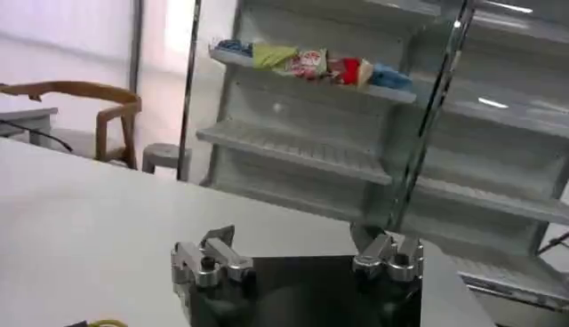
Prompt: From this vantage point, how far off is the spot at pixel x=208, y=23 (metres)? A rough figure will do.
Response: 1.2 meters.

Prompt: Is the spot at pixel x=532, y=147 more distant from the camera than 3 meters?
Response: No.

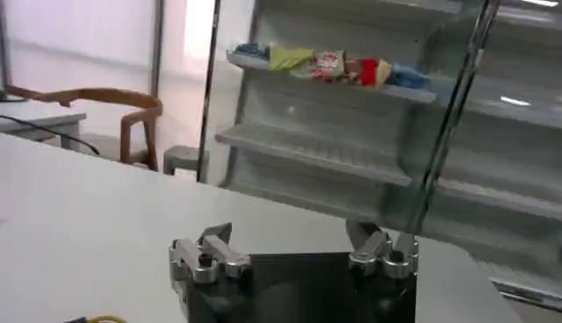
Prompt: From this vantage point, how far off is the spot at pixel x=488, y=247 (metres)? A rough figure will do.
Response: 1.4 meters.

Prompt: Is the spot at pixel x=377, y=113 more distant from the camera than 0.9 meters?
Response: Yes.

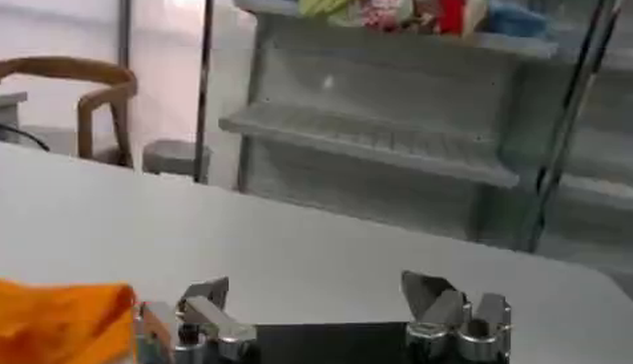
Prompt: From this vantage point, how far off is the spot at pixel x=484, y=174 (metres)? A rough figure will do.
Response: 1.3 meters.

Prompt: Is the spot at pixel x=237, y=41 more distant from the camera than 2.4 meters?
Response: No.

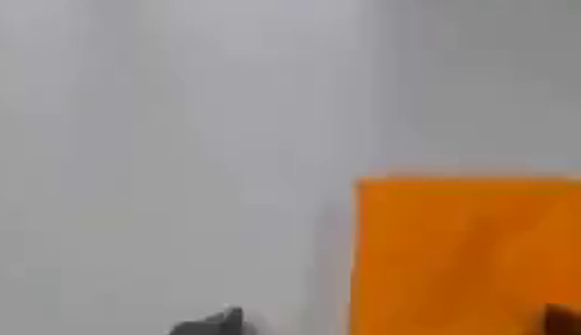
Prompt: From this vantage point, how far off is the spot at pixel x=134, y=236 (metres)? A rough figure will do.
Response: 0.3 meters.

Prompt: Is the spot at pixel x=564, y=30 more distant from the camera than 1 meter?
Response: No.

